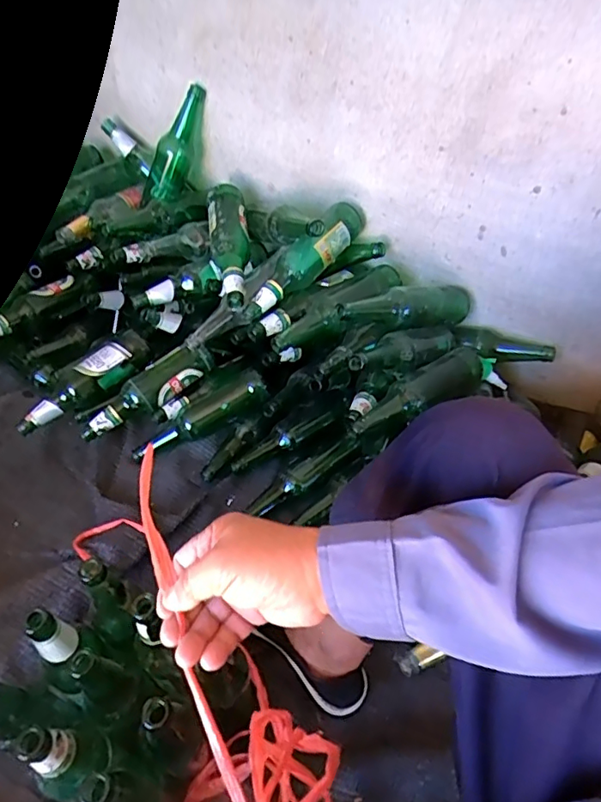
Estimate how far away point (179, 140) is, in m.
0.958
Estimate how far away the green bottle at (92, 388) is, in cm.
95.9
